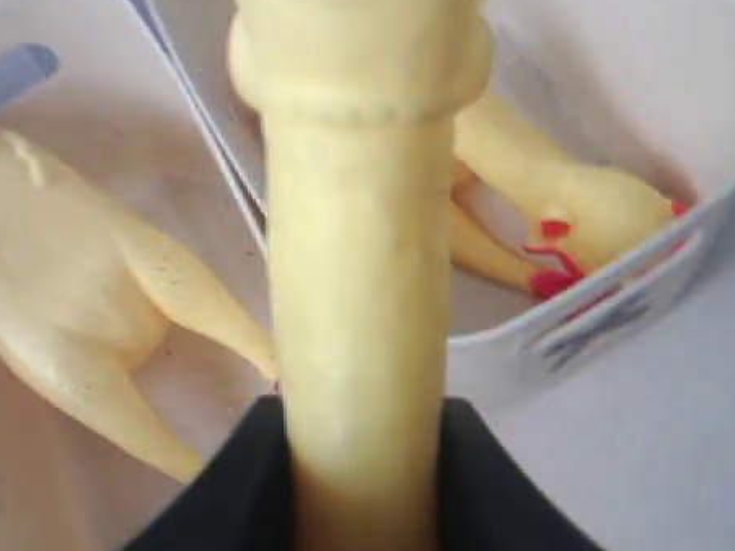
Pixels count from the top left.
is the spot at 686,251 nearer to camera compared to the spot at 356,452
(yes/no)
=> No
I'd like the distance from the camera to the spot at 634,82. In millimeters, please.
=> 363 mm
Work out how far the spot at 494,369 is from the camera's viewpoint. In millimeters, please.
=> 302 mm
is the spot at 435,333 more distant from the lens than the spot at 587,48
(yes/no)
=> No
